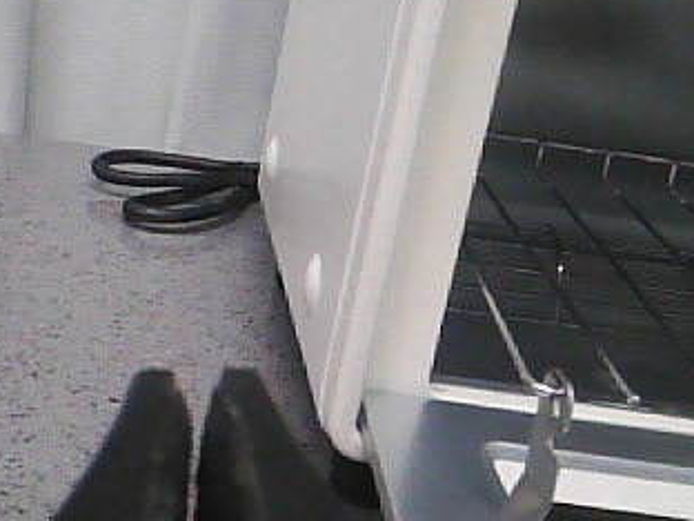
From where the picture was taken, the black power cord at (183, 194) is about 532 mm away.
